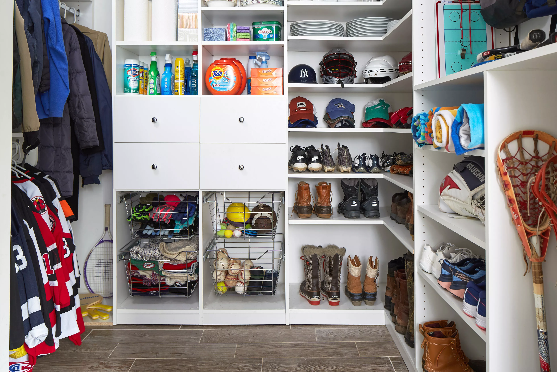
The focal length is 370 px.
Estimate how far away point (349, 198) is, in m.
2.434
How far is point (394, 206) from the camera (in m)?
2.340
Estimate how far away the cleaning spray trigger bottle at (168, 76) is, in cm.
238.1
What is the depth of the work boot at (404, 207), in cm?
223.4
